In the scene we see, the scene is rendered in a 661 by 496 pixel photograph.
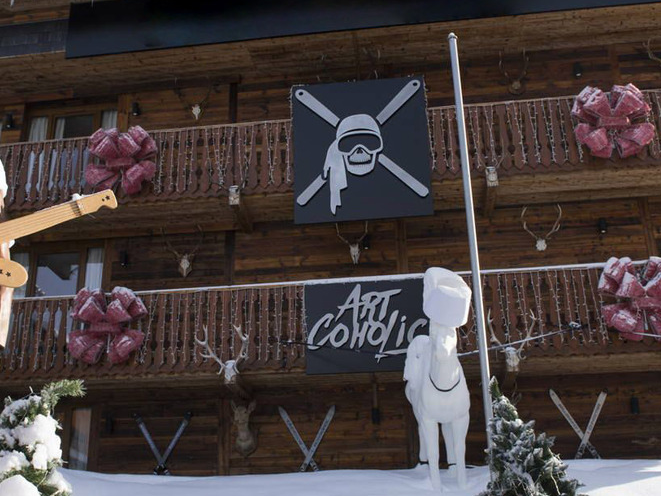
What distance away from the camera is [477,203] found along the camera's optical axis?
15.7m

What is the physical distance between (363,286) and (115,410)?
535 centimetres

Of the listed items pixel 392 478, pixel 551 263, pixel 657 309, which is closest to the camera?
pixel 392 478

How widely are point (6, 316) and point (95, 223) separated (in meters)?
11.3

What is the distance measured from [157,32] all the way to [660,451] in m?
11.9

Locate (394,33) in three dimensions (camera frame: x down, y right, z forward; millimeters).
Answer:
(-4187, 1243, 16599)

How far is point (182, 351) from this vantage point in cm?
1391

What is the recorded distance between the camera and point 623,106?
570 inches

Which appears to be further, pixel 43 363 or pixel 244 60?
pixel 244 60

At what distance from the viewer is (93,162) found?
51.3ft

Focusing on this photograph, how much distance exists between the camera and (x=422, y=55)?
17233mm

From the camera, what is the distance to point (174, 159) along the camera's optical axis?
1572 cm

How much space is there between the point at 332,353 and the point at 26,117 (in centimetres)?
937

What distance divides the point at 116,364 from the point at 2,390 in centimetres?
257

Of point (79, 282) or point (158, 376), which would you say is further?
point (79, 282)

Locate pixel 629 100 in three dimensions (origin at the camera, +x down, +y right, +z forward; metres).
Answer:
(-2.48, 5.01, 14.44)

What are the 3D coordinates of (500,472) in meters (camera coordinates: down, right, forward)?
(1.80, 1.36, 6.84)

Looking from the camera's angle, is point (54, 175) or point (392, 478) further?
point (54, 175)

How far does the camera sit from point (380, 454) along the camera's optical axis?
1458 centimetres

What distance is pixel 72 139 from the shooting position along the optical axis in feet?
52.4

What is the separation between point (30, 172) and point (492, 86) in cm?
918

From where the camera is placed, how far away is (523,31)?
658 inches

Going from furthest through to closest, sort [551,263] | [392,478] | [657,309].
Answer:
[551,263]
[657,309]
[392,478]
